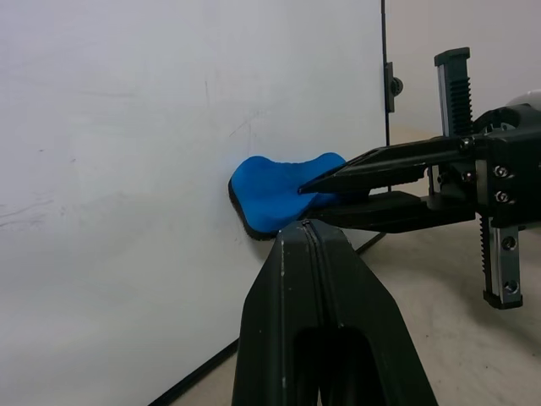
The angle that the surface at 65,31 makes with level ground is 75°.
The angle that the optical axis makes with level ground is 27°.
